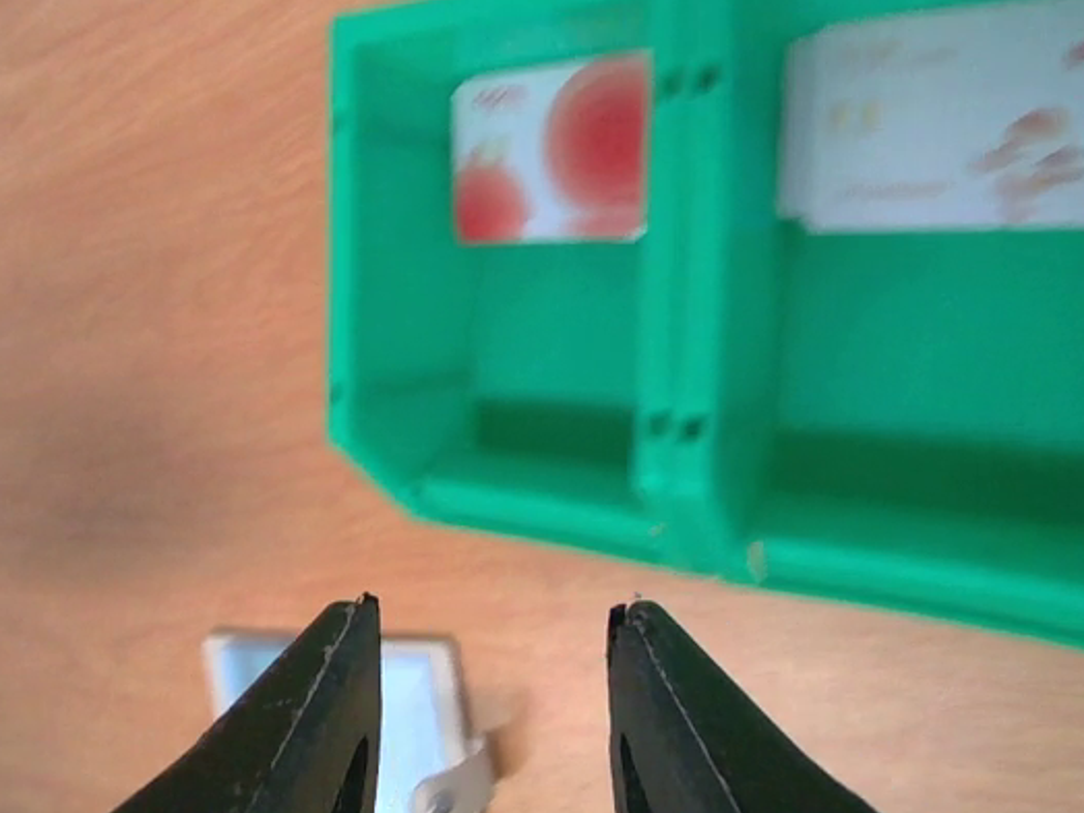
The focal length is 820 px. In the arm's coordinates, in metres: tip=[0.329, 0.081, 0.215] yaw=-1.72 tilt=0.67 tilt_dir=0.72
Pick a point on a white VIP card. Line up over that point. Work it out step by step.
White VIP card: pixel (987, 116)
Where the gripper would land: (813, 438)
Gap right in the picture ≈ 0.048 m
Gap up in the picture ≈ 0.092 m
Picture right, in the arm's axes = (cos(yaw), sin(yaw)) = (cos(-1.72), sin(-1.72)) = (-0.149, -0.989)
Picture up, in the arm's axes = (-sin(yaw), cos(yaw)) = (0.989, -0.149)
Move = gap right × picture right + gap up × picture up = 0.048 × (-0.149, -0.989) + 0.092 × (0.989, -0.149) = (0.084, -0.061) m
New position = tip + move = (0.329, 0.081) + (0.084, -0.061) = (0.413, 0.020) m
Length of the move = √(0.084² + (-0.061)²) = 0.104 m
Lined up to begin with (within 0.02 m)? 0.104 ≥ 0.02, so no
